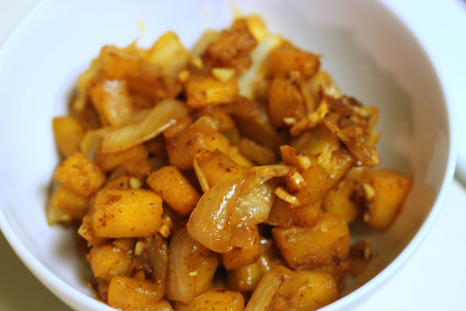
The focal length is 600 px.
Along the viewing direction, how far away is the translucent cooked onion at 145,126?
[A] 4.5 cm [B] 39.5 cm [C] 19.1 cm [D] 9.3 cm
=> [C]
